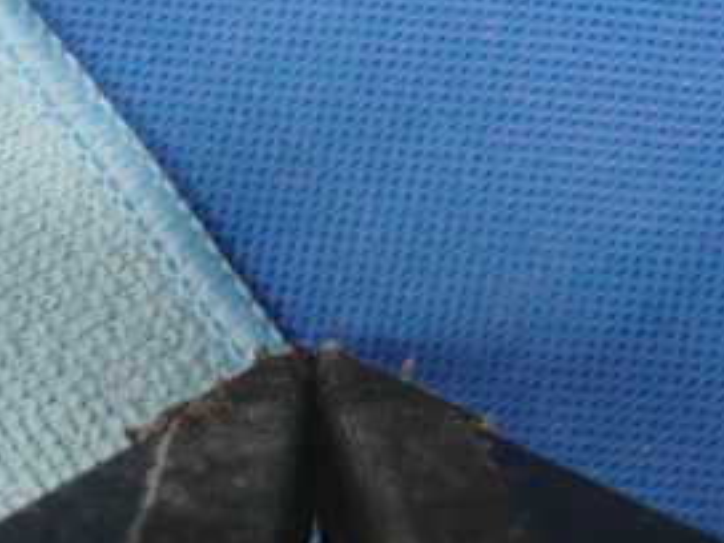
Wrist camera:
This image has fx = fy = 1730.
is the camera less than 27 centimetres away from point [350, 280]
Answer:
Yes
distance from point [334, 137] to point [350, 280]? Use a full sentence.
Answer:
Taking depth into account, point [334, 137] and point [350, 280] are 1.6 centimetres apart.
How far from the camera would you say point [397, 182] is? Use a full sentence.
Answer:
In camera coordinates, point [397, 182] has a depth of 18.5 centimetres.
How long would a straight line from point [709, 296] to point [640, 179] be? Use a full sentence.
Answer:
The real-world distance between point [709, 296] and point [640, 179] is approximately 1.4 centimetres.
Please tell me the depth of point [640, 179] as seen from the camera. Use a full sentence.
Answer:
The depth at point [640, 179] is 18.7 centimetres.
